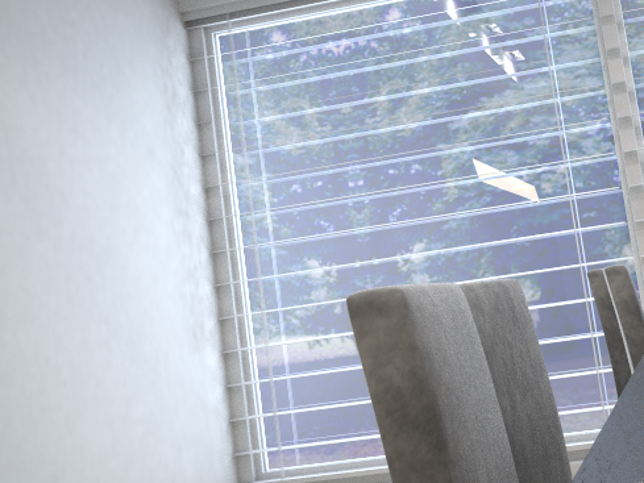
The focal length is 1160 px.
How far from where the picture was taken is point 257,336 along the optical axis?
16.7 ft

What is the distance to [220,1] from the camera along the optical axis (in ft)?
16.4

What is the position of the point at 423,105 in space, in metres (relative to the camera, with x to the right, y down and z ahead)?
(0.43, -0.57, 4.88)

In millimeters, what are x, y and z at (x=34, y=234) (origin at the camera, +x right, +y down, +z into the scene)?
(-889, -28, 3786)

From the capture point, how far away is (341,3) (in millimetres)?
4965

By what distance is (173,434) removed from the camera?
4507mm

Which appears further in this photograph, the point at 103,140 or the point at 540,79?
the point at 540,79

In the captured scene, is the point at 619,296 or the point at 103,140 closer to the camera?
the point at 619,296

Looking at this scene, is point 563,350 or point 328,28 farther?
point 328,28

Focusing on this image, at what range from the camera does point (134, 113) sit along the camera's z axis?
14.9 ft

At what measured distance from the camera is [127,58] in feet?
14.9

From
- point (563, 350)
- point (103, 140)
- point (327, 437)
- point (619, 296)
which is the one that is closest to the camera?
point (619, 296)

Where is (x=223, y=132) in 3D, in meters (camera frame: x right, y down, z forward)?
(-0.43, -0.48, 5.12)

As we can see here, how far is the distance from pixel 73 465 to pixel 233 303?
53.3 inches

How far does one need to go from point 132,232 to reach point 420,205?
1205 mm

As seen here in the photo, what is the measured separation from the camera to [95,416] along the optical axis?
13.1 feet

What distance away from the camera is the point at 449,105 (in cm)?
485

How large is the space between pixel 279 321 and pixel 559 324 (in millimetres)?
1190

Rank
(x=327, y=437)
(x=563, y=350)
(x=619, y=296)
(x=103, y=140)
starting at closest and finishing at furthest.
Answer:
1. (x=619, y=296)
2. (x=103, y=140)
3. (x=563, y=350)
4. (x=327, y=437)

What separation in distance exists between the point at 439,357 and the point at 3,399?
2.89 metres

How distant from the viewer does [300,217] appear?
5.05 m

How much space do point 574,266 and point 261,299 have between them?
1.37m

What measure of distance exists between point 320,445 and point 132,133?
1.53 meters
